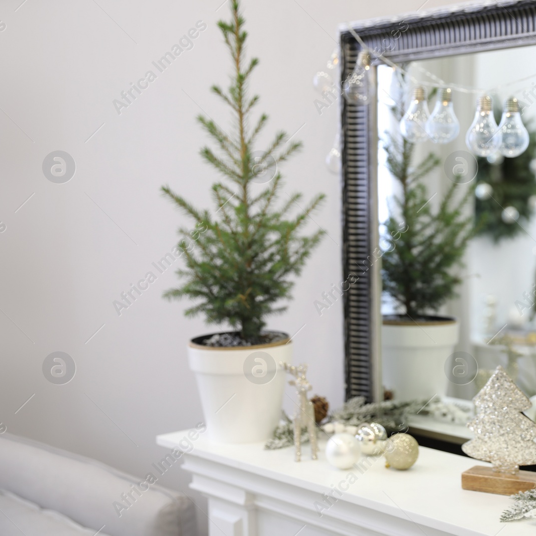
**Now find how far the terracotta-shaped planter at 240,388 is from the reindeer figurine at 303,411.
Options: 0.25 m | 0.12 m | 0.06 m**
0.12 m

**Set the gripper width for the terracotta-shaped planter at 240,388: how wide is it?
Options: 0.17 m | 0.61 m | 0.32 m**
0.17 m

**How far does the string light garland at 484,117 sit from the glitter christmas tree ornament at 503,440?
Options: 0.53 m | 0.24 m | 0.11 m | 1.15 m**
0.53 m

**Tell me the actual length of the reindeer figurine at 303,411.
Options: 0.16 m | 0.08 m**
0.16 m

